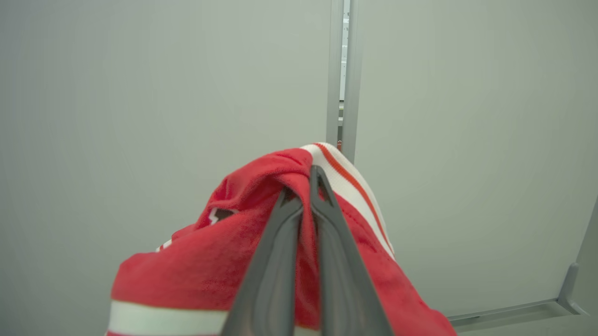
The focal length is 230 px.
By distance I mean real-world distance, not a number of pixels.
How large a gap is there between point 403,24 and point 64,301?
118.4 centimetres

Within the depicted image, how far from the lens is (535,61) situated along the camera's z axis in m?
0.59

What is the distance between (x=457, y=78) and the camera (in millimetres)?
580

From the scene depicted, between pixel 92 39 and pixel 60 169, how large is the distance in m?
0.32

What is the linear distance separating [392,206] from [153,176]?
63.8 cm

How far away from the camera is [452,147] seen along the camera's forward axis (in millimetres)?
620

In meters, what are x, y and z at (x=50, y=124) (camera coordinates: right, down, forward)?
(-0.591, -0.087, 0.514)

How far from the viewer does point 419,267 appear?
2.284 ft

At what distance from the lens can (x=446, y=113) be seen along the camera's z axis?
59.8 cm

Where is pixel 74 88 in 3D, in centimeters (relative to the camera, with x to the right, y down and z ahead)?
(-51.8, -16.7, 50.5)

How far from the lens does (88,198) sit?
1.828 feet

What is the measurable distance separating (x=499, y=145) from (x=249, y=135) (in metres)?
0.70

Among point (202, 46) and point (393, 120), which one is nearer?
point (202, 46)

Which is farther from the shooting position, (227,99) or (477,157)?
(477,157)

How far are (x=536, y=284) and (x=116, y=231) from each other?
137.5 centimetres

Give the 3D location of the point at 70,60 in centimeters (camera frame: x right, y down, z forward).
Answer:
(-51.9, -22.8, 49.2)

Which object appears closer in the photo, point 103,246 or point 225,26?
point 225,26

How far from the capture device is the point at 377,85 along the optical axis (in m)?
0.57

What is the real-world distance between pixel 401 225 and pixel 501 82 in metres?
0.47

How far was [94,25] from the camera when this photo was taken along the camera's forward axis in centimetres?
48.2

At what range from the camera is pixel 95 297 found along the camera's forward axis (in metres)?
0.62

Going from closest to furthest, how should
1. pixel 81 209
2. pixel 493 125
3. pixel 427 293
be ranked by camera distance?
pixel 81 209 < pixel 493 125 < pixel 427 293

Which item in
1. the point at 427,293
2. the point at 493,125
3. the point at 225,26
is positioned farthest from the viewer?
the point at 427,293
